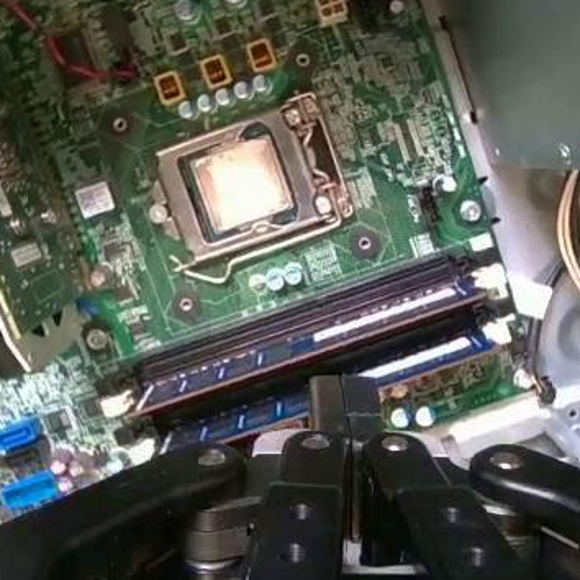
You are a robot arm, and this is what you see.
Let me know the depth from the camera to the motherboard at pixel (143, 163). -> About 10.0 in
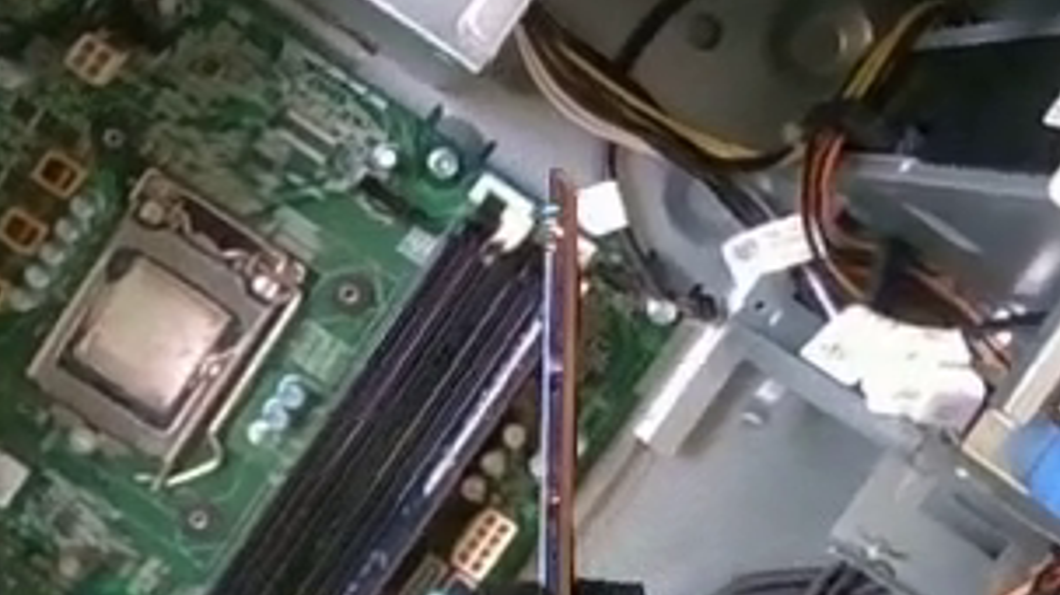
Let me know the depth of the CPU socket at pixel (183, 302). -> About 14.5 in
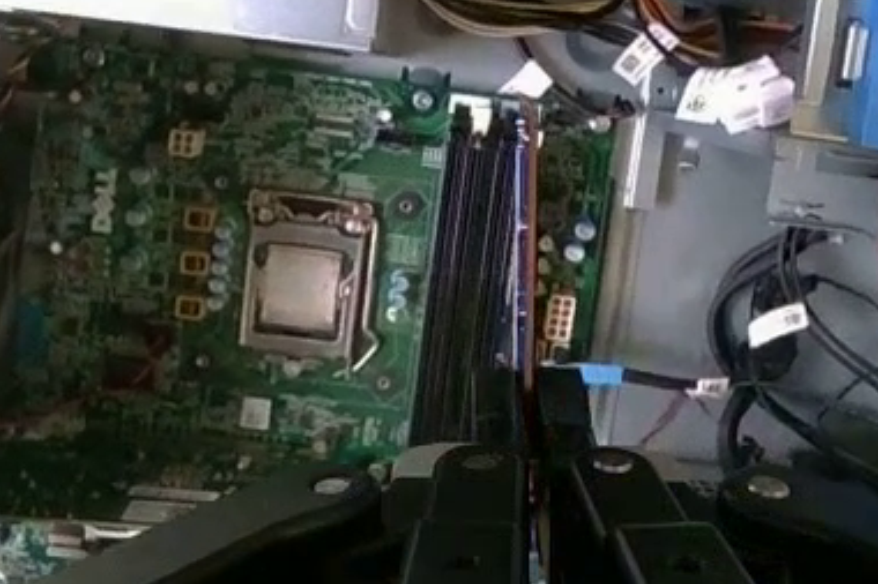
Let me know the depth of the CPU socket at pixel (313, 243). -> About 14.5 in
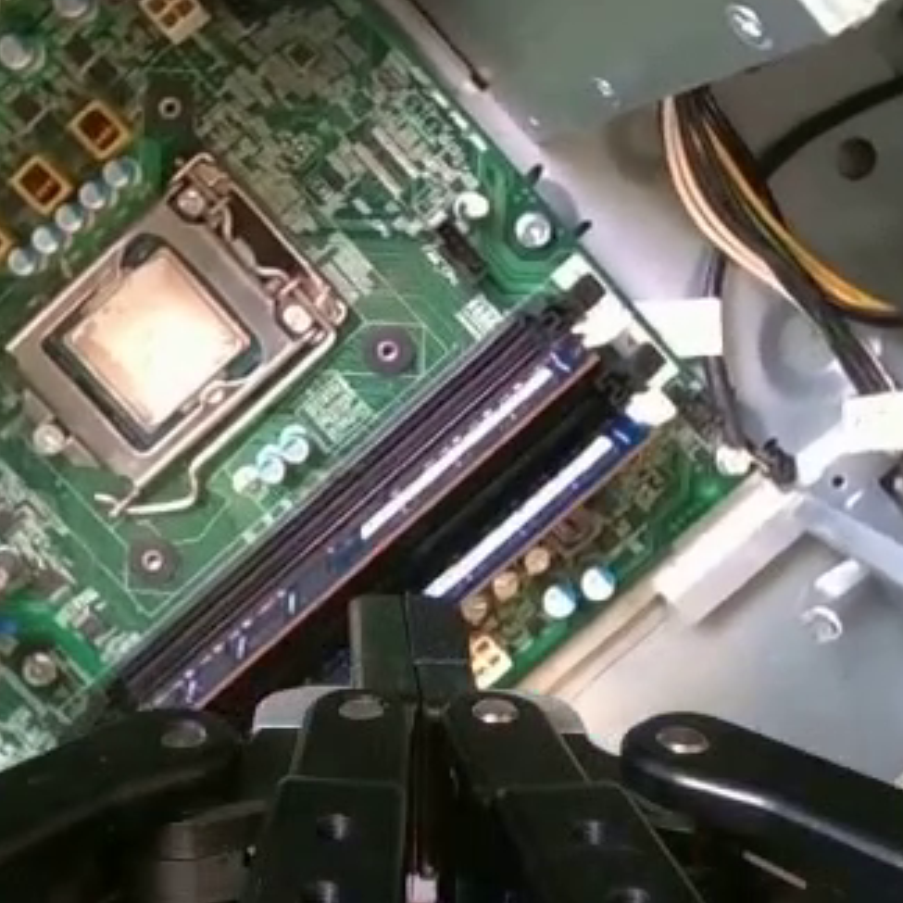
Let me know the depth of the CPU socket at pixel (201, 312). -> About 9.9 in
